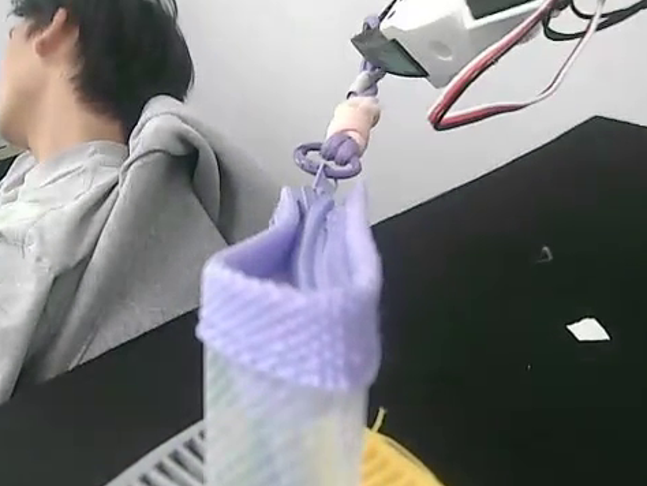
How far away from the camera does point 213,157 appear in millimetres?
644

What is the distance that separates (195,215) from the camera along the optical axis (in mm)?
645

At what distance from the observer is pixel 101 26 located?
2.237ft

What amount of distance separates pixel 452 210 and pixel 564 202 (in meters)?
0.111

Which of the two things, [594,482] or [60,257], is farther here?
[60,257]

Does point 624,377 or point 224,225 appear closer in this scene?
point 624,377

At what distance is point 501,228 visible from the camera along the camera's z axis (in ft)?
2.055

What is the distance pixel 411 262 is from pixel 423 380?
0.544ft

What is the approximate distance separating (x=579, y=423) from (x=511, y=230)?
25.8 cm

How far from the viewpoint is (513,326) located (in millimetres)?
491

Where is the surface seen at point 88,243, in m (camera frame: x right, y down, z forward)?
(-0.231, 0.001, 0.602)

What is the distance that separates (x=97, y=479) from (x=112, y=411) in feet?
0.230

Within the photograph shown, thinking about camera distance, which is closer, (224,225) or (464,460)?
(464,460)

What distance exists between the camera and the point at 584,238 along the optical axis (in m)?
0.584

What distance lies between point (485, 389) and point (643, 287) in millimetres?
170

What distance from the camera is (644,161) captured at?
2.281ft

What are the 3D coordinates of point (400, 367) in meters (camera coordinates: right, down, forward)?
(0.058, 0.094, 0.471)

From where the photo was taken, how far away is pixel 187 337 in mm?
565

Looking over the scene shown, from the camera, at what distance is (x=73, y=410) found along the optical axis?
19.89 inches

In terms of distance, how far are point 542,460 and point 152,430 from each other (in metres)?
0.275

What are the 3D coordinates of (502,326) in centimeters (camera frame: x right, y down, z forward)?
(14.0, 6.6, 49.3)
